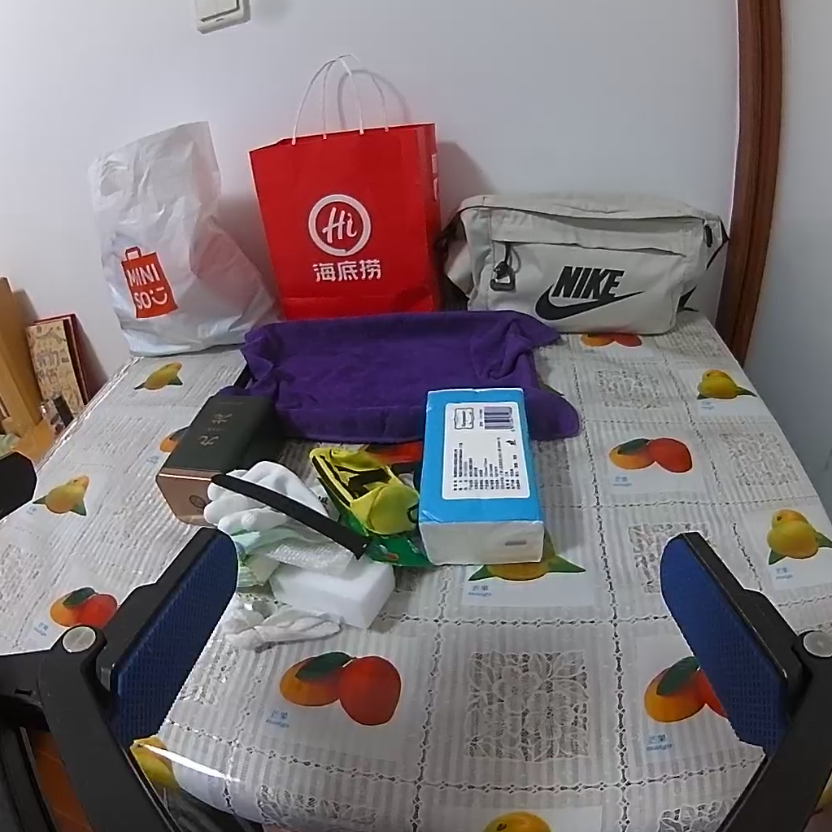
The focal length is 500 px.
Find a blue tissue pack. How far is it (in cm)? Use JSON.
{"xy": [477, 513], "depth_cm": 34.7}
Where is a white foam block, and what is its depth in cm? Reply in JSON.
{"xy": [355, 594], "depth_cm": 31.3}
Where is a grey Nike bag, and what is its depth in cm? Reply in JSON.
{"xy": [617, 263], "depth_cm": 61.0}
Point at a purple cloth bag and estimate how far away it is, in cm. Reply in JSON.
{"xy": [337, 377], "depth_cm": 59.6}
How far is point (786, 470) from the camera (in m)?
0.424
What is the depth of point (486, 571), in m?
0.367
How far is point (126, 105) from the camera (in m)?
0.615
